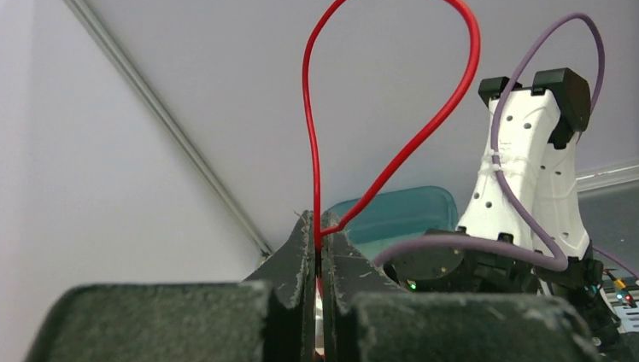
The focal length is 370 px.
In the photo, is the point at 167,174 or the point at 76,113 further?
the point at 167,174

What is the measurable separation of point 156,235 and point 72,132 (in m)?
0.279

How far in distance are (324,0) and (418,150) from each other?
0.396m

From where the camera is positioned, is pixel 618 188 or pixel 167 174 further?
pixel 167 174

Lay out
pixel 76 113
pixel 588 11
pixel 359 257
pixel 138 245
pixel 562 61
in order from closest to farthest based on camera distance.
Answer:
pixel 359 257
pixel 588 11
pixel 562 61
pixel 76 113
pixel 138 245

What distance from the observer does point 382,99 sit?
817mm

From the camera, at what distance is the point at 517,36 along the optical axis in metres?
0.687

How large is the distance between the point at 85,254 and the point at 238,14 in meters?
0.564

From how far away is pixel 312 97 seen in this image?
0.847 meters

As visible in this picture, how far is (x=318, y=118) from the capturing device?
876mm

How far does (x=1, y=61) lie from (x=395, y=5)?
0.721 m

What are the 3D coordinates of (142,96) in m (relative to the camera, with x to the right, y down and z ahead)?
(-0.437, -0.209, 0.899)

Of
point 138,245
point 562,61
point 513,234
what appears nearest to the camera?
point 513,234

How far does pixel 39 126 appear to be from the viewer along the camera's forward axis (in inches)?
26.50

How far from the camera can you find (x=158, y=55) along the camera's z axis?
2.797ft

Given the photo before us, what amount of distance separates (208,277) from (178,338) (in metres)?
0.994

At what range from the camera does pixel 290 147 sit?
0.944m

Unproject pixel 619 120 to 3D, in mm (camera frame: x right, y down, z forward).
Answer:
(616, -124, 746)

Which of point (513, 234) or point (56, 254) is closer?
point (513, 234)

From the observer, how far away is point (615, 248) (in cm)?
67.4

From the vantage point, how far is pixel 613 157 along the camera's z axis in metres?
0.795

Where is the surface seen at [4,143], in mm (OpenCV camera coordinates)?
(-534, -63, 617)

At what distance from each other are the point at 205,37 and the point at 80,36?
10.69 inches
